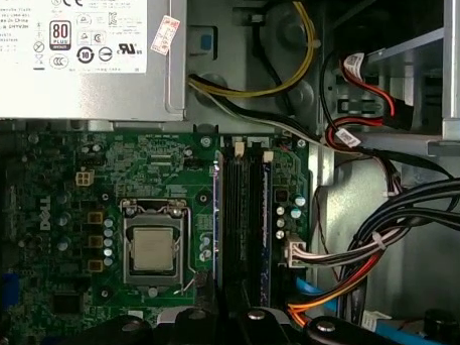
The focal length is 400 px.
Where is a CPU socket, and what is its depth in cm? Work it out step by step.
Pixel: (156, 234)
Edges: (154, 199), (154, 285)
Apparent span = 285 − 199 = 86 px
Actual span ≈ 6.5 cm
Distance = focal length × actual span / apparent span = 400 × 6.5 / 86 = 30.2 cm
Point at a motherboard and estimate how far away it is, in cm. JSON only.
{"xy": [116, 221], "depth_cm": 30.4}
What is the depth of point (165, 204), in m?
0.30
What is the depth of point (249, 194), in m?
0.30
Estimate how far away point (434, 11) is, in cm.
17.8
